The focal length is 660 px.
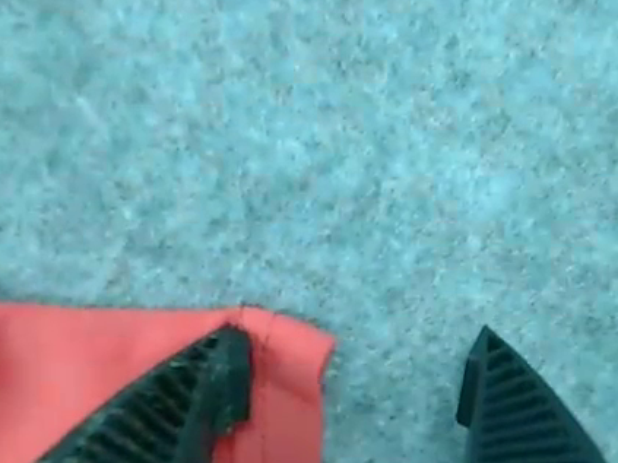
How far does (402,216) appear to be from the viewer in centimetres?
12.3

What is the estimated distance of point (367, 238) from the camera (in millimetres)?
122

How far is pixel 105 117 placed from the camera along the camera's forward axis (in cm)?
11.2

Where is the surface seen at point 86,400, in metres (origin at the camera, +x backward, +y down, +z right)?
(-0.114, 0.030, -0.039)

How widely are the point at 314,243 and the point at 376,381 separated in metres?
0.030

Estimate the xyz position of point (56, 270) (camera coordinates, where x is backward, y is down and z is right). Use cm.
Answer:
(-11.5, 0.7, -4.4)

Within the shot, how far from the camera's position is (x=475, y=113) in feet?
0.400

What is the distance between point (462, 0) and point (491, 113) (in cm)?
2.0

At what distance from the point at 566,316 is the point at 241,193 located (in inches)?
2.66

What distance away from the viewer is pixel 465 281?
0.415 ft

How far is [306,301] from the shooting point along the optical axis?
122 millimetres

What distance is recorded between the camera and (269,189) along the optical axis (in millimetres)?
118

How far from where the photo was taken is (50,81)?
11.0 cm

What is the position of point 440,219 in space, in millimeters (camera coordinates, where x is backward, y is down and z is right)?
(-124, -2, 24)

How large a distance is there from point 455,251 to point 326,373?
33 mm

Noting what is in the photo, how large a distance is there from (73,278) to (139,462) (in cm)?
3.7

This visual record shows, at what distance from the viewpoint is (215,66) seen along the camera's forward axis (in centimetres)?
11.4
